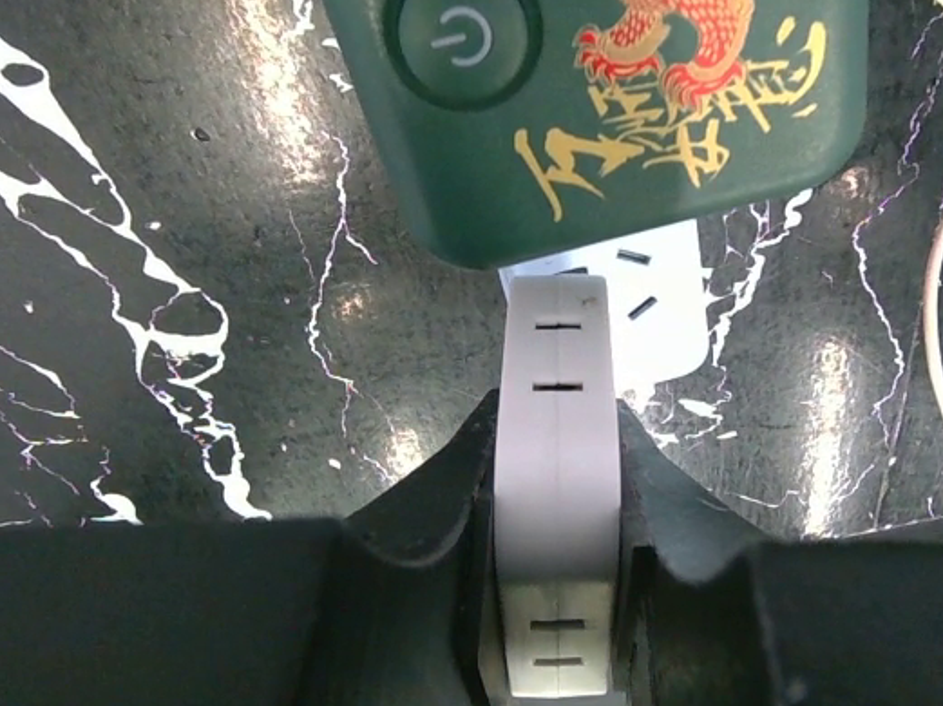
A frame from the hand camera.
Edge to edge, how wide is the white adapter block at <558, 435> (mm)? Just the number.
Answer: 16
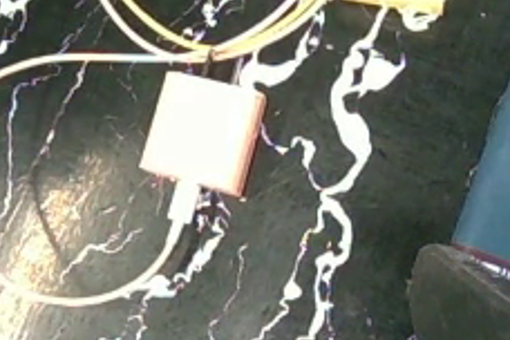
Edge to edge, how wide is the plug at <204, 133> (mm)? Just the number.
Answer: 42
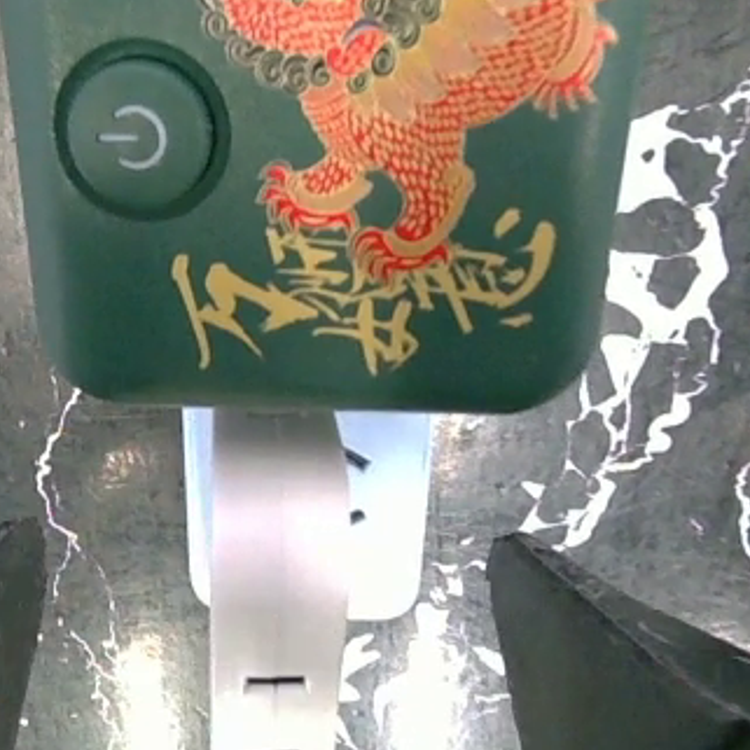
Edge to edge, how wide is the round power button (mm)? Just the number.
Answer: 13
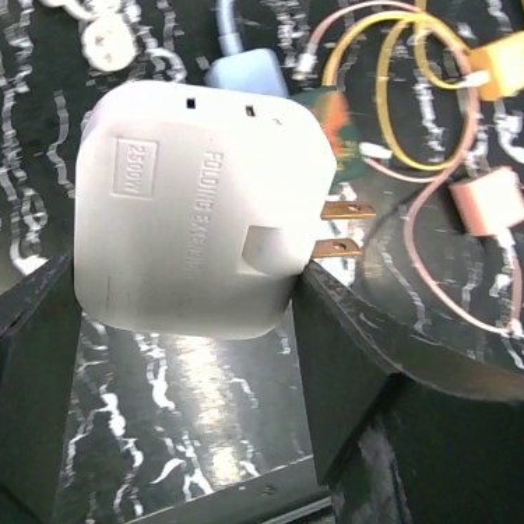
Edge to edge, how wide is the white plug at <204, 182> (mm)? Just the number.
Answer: 54
